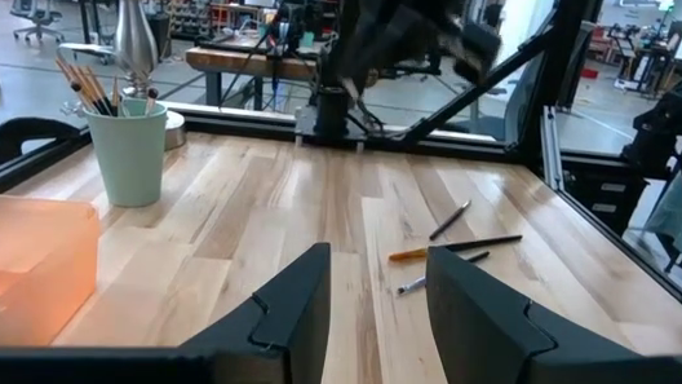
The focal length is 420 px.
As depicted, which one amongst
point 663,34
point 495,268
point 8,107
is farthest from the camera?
point 663,34

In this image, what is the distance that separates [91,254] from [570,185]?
79.4 centimetres

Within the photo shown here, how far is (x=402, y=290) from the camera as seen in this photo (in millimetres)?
388

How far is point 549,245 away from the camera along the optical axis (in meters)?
0.50

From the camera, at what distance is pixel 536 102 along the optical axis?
0.74m

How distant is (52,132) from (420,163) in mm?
562

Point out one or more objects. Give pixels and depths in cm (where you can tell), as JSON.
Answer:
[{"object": "cup", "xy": [129, 150], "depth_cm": 44.6}, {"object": "brushes", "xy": [452, 242]}]

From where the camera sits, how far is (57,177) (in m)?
0.53

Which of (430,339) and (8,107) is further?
(8,107)

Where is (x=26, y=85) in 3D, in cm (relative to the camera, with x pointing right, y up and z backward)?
(-290.2, 97.7, -387.5)

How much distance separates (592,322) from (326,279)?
0.38 metres

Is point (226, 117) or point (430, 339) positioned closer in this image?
point (430, 339)

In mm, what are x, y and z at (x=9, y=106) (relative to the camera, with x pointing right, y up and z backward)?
(-2641, 680, -3345)

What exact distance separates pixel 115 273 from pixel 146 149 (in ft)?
0.49

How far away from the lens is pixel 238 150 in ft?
2.28

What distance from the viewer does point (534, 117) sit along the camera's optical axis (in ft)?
2.48

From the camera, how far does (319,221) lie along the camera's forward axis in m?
0.50

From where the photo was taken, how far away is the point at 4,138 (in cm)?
55.9
